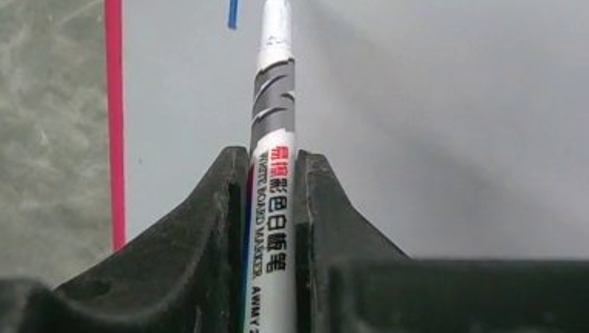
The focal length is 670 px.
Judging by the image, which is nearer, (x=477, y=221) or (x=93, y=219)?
(x=477, y=221)

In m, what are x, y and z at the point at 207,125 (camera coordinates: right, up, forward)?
(-0.035, 0.017, 0.267)

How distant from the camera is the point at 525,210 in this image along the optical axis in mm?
293

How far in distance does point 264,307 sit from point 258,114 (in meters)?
0.050

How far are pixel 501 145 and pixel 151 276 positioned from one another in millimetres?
211

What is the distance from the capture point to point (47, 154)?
1.297ft

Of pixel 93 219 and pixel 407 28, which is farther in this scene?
pixel 93 219

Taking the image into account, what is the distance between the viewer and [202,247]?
0.307ft

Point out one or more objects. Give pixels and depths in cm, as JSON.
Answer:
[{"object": "white marker", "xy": [270, 105], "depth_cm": 15.2}]

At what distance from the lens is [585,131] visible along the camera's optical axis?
0.858ft

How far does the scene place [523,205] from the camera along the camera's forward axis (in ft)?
0.956

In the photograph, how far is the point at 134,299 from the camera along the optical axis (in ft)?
0.244

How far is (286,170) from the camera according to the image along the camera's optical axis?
140 mm

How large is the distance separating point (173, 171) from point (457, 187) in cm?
12.0

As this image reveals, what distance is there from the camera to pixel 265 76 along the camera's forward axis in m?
0.158

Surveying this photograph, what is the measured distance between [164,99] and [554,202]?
0.171 m

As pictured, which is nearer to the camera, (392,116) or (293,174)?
(293,174)

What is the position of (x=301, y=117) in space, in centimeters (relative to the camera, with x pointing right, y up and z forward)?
(0.3, 1.9, 26.2)
